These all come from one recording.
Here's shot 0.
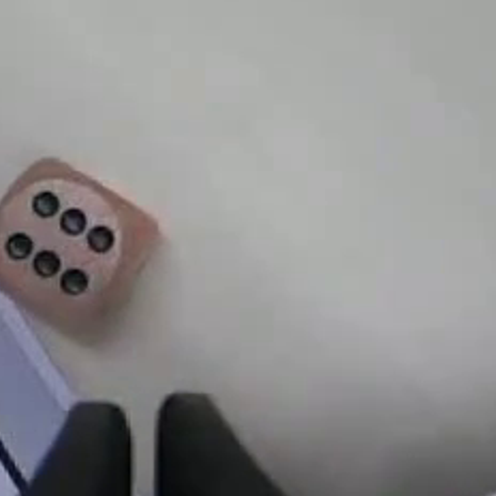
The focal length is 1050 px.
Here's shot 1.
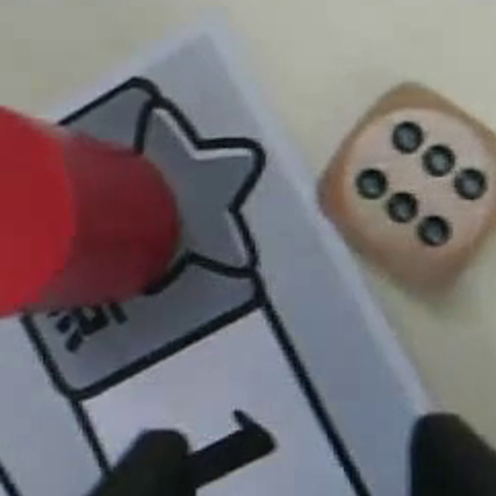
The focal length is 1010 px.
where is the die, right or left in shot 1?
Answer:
Right
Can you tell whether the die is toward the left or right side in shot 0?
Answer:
Left
